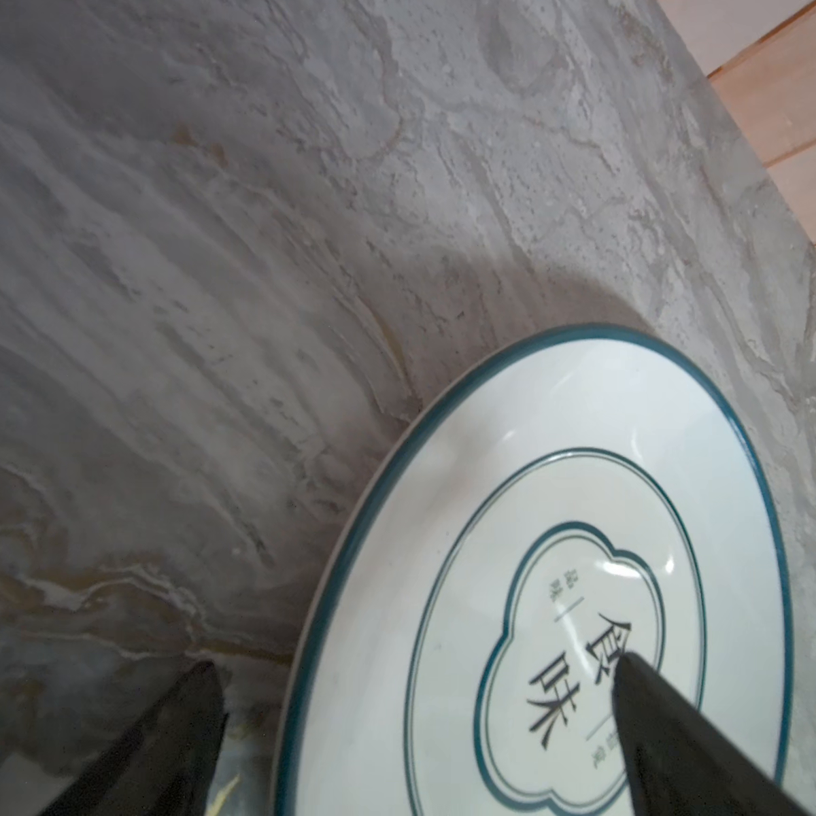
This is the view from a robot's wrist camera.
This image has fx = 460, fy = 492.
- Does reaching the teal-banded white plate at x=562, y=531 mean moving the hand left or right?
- Right.
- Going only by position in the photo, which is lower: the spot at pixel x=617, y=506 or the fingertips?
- The fingertips.
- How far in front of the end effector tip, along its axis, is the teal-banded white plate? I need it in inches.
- Approx. 2.0 inches.
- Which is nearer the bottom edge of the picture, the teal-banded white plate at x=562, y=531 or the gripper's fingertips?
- The gripper's fingertips.
